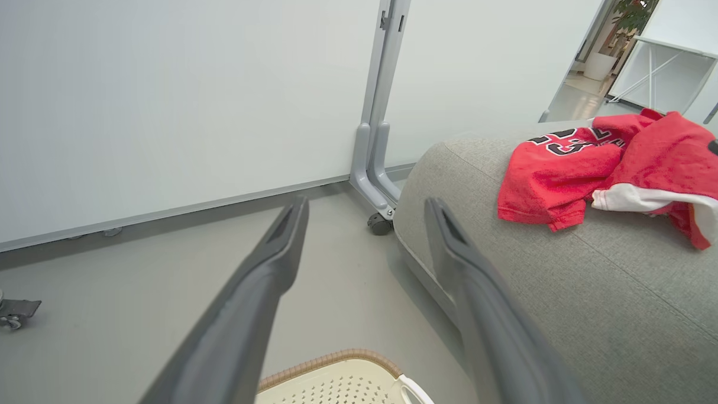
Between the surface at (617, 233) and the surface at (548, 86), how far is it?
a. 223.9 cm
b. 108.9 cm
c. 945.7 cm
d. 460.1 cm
b
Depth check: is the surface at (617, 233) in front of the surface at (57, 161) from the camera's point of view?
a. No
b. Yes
b
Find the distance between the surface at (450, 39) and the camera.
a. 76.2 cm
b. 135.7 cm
a
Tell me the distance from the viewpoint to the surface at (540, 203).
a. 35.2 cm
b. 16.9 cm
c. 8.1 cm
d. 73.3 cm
a
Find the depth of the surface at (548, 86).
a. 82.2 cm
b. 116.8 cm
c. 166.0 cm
b
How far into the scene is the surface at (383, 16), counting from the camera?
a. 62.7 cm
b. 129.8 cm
a
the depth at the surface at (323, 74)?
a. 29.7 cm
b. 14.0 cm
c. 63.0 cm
c
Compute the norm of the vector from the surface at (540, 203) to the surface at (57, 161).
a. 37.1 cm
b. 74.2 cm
b
